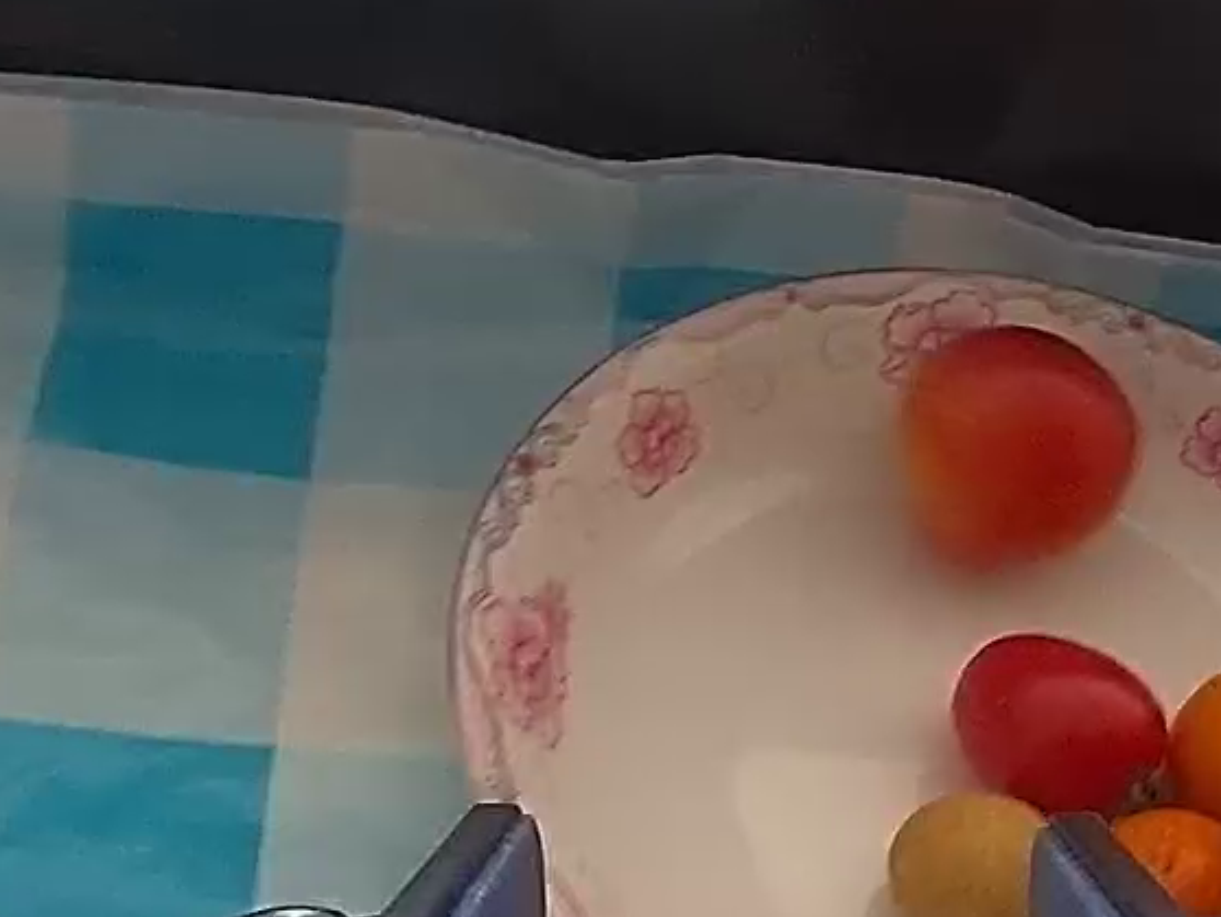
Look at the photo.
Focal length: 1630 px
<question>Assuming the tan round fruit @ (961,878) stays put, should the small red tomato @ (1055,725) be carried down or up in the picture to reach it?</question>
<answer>Down</answer>
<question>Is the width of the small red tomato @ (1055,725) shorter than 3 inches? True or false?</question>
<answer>True</answer>
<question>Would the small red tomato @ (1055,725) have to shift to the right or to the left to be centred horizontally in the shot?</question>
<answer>Left</answer>
